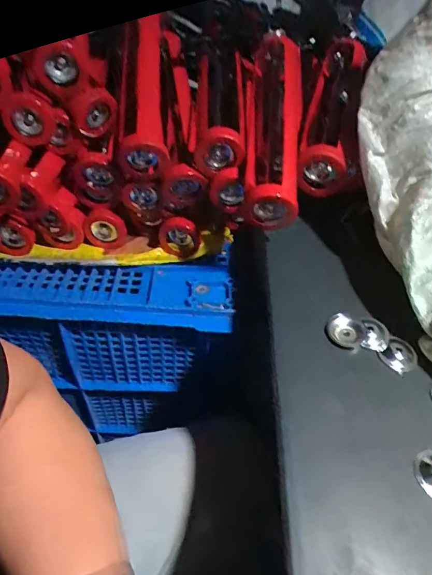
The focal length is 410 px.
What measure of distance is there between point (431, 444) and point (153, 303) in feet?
0.971

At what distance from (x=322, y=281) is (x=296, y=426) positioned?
0.431ft

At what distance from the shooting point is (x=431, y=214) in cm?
38.0

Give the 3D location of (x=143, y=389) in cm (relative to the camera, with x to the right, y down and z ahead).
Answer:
(-10.0, 14.1, 57.2)

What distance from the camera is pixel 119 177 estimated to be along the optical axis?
1.578ft

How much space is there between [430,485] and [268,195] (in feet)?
0.872

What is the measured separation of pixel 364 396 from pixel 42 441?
244 millimetres

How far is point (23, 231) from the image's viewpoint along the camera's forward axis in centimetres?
53.2

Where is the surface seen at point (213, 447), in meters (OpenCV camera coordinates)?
(-0.003, 0.184, 0.477)

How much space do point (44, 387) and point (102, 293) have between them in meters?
0.234

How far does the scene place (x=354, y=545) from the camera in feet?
0.859

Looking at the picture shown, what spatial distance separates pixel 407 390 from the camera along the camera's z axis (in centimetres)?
34.4

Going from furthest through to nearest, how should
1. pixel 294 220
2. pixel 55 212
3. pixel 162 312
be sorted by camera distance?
pixel 55 212 → pixel 162 312 → pixel 294 220

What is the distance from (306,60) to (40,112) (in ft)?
1.268

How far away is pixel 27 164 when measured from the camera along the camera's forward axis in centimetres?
53.7

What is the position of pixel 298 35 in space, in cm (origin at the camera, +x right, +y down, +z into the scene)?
(12.1, -36.9, 60.7)

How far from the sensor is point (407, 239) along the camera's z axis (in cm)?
35.2

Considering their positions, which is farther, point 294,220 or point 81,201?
point 81,201

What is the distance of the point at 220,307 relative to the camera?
47.0cm

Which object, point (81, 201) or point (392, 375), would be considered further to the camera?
point (81, 201)

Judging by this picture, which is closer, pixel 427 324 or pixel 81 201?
pixel 427 324

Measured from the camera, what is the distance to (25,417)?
0.822 feet

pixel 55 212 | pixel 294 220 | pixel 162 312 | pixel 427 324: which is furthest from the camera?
pixel 55 212
